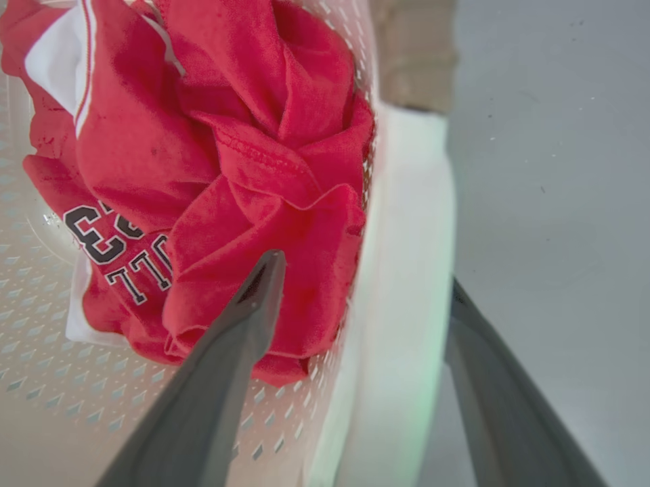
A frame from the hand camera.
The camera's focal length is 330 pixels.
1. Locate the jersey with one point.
(250, 168)
